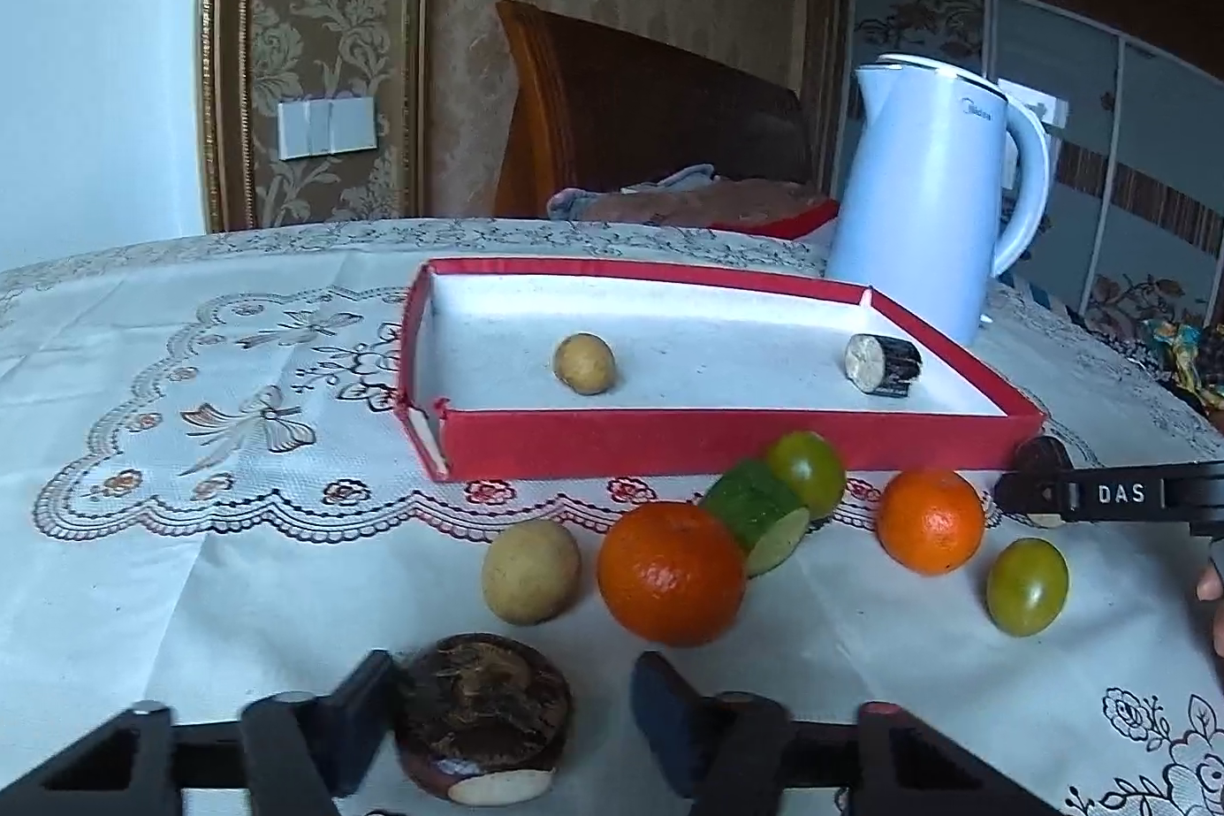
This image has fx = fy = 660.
### how far apart the orange @ <671, 575> and the potato @ <533, 559>
Round it.
4 cm.

### For a 4 cm opening, is the potato @ <533, 559> narrow enough?
Yes.

### Depth of the potato @ <533, 559> from the viewer? Round it.
18 cm.

### Say the depth of the shallow red-rimmed tray @ <730, 359>. Round it.
35 cm.

